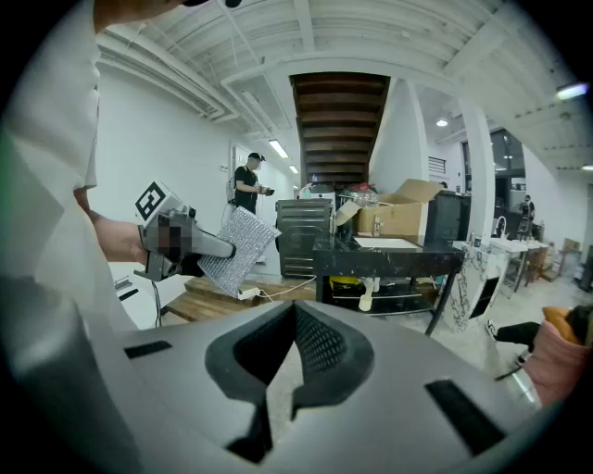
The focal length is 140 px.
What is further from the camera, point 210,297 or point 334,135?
point 334,135

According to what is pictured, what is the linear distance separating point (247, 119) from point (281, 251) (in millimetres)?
2392

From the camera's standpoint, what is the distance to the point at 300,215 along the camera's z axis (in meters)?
1.347

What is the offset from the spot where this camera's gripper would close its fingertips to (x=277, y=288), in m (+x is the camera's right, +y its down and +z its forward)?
(-0.193, 0.513, 1.271)

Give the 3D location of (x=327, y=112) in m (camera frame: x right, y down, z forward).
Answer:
(0.468, -1.856, 1.726)

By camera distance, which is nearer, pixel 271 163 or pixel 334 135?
pixel 334 135

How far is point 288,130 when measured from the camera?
2.640 meters

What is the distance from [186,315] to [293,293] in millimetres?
1158

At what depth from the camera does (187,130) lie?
1.363 metres

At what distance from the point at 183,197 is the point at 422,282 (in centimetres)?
291.5

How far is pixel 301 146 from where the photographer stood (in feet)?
7.466

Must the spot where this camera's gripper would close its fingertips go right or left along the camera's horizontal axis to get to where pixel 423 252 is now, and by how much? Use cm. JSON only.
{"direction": "right", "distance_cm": 74.5}

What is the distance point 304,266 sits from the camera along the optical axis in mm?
1423

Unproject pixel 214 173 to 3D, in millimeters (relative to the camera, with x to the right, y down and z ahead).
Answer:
(-1372, -999, 2034)

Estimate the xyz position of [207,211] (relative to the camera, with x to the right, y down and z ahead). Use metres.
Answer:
(-1.396, -0.341, 1.949)

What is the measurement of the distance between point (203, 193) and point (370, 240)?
7.385 feet

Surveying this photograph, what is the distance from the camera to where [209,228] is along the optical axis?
201.0 cm

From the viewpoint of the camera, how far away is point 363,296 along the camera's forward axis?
35.83 inches

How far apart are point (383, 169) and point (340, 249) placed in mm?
2164

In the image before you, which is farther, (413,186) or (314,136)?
(314,136)

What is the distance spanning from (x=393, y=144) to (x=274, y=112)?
6.698 feet

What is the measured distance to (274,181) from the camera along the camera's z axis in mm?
3988

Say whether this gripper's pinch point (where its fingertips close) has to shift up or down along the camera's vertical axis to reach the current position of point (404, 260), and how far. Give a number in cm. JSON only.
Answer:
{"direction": "down", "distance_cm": 9.9}

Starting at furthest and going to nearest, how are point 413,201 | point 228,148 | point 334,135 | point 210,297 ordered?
point 228,148
point 334,135
point 210,297
point 413,201

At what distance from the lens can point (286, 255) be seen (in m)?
1.435

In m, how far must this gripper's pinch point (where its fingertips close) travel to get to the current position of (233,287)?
0.120

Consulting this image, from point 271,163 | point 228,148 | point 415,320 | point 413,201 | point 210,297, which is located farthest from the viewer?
point 271,163
